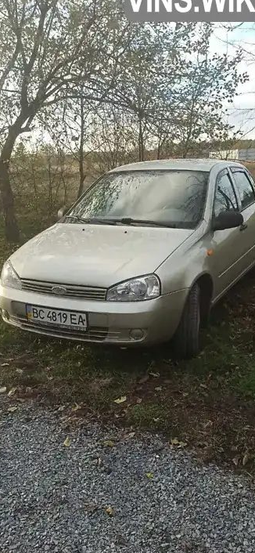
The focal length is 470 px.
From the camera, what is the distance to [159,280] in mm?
3417

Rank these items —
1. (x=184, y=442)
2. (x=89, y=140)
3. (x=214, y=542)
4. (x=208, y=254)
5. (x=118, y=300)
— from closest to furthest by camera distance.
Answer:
(x=214, y=542) → (x=184, y=442) → (x=118, y=300) → (x=208, y=254) → (x=89, y=140)

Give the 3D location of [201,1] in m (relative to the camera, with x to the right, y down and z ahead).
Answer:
(1.27, -4.72, 8.11)

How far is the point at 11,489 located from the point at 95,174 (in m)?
9.76

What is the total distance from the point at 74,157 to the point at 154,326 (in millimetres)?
8653

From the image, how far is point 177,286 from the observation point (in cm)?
353

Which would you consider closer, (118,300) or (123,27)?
(118,300)

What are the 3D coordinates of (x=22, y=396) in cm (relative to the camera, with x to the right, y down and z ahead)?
(-78, 89, 345)

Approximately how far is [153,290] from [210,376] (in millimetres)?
845

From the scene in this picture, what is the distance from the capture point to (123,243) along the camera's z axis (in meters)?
3.83

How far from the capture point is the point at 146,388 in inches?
137

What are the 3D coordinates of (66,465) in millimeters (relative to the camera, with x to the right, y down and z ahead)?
(-344, 1072, 2633)

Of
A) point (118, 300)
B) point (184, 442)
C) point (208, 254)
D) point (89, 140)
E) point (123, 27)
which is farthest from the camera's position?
point (89, 140)

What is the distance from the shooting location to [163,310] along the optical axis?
3.44 metres

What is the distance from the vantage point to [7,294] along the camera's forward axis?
3774 mm

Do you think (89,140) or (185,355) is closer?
(185,355)

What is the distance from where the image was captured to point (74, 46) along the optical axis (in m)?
8.72

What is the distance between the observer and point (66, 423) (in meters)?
3.06

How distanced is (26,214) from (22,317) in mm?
8646

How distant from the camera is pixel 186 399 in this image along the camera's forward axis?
331 cm

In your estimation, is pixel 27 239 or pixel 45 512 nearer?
pixel 45 512

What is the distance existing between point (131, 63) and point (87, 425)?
7.75m

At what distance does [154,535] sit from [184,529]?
5.7 inches
